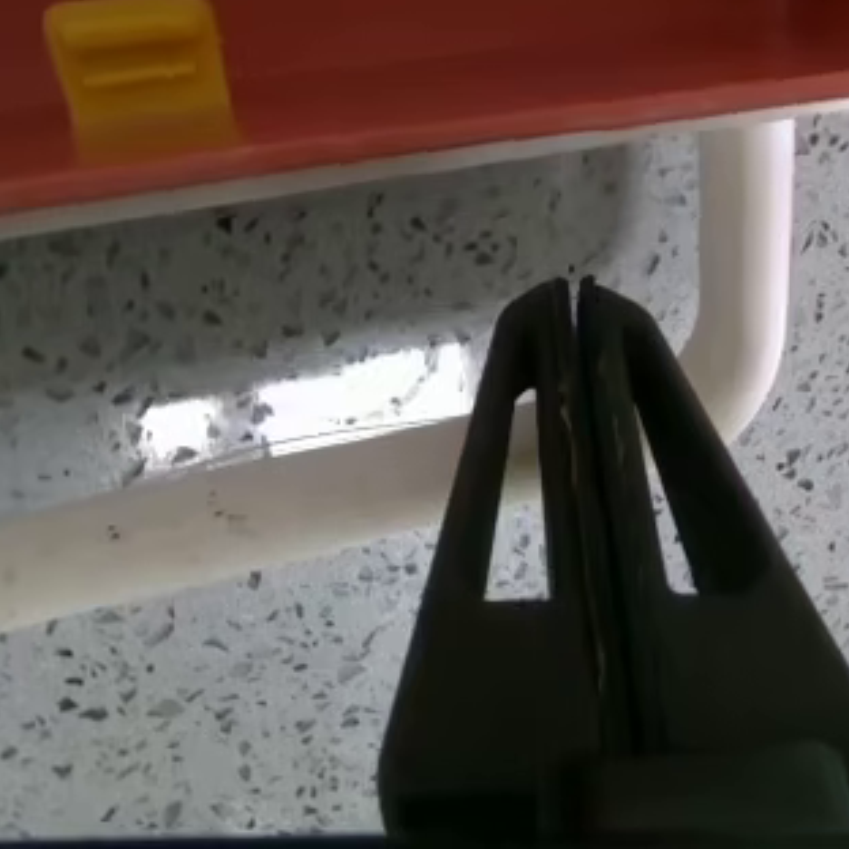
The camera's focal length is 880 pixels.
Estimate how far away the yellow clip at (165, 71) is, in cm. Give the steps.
Physical span: about 1.7 cm
Edge pixels: (65, 88), (223, 62)
Span in the image = sqrt((223 - 65)^2 + (88 - 62)^2) = 160 px
Distance = focal length * physical span / span in the image = 880 * 1.7 / 160 = 9.3 cm
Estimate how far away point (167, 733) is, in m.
0.160
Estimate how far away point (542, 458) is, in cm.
10.0
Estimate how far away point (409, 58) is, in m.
0.130
